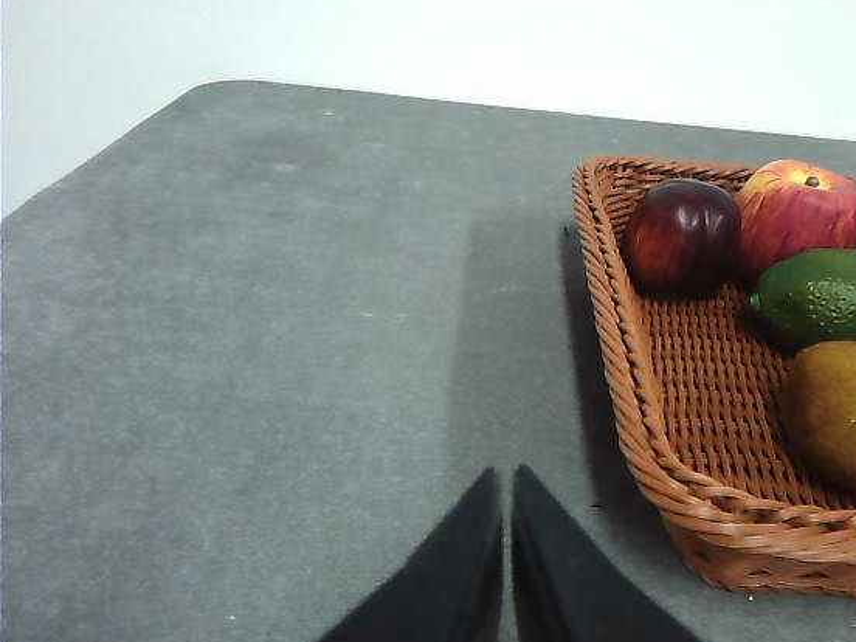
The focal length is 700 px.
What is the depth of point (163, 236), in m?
0.417
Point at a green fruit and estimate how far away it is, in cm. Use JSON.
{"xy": [822, 293], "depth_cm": 32.9}
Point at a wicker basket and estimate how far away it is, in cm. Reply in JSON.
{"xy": [752, 523], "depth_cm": 19.7}
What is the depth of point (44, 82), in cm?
67.1
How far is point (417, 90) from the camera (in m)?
0.691
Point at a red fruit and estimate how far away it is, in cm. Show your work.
Pixel: (679, 236)
Opposite edges: (679, 179), (679, 293)
Span in pixels = 293 - 179 = 114 px
True span ≈ 6.2 cm
Depth = focal length * true span / span in pixels = 700 * 6.2 / 114 = 38.1 cm
